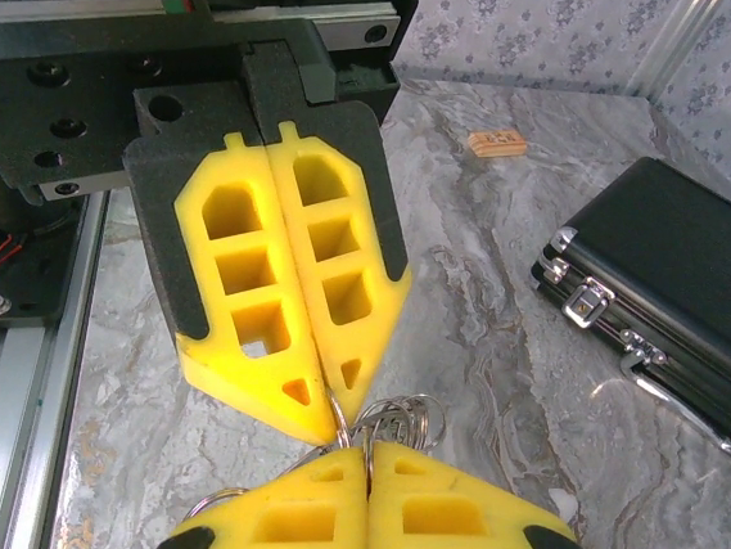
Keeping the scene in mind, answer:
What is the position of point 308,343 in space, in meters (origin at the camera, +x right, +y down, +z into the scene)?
(-0.011, 0.014, 0.100)

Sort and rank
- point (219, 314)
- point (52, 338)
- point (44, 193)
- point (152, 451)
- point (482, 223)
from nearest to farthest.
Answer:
point (219, 314) → point (44, 193) → point (152, 451) → point (52, 338) → point (482, 223)

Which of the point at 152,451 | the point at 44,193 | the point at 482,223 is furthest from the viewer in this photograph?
the point at 482,223

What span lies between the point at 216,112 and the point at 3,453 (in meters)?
0.28

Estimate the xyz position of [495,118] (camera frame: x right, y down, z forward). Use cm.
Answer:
(15.9, -19.1, 61.9)

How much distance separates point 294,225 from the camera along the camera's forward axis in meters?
0.10

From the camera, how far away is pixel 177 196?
91 mm

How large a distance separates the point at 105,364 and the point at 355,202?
0.28m

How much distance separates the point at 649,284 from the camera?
36.3cm

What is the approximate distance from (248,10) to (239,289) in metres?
0.06

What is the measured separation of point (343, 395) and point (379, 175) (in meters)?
0.05

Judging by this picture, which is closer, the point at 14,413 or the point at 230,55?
the point at 230,55

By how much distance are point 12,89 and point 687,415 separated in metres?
0.43

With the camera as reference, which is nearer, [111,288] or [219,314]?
[219,314]

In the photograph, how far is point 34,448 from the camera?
278 mm

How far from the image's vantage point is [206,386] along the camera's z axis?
0.340ft

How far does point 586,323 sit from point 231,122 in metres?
0.36

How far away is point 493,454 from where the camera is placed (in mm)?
326

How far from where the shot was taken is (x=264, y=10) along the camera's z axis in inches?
4.51

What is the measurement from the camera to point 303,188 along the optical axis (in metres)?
0.11

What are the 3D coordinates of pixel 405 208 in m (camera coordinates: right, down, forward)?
(0.037, -0.062, 0.474)

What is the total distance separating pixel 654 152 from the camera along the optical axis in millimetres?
640
